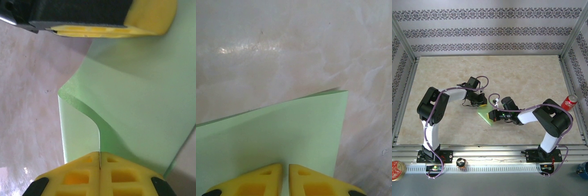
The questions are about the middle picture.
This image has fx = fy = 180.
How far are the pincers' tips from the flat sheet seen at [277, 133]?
around 25 millimetres
